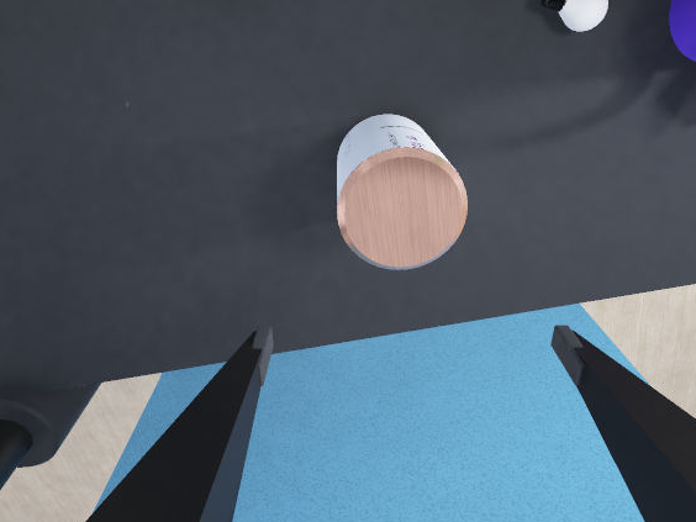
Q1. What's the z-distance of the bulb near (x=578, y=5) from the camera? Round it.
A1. Roughly 29 centimetres

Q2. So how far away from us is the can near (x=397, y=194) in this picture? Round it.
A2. Roughly 26 centimetres

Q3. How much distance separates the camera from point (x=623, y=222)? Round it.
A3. Roughly 39 centimetres

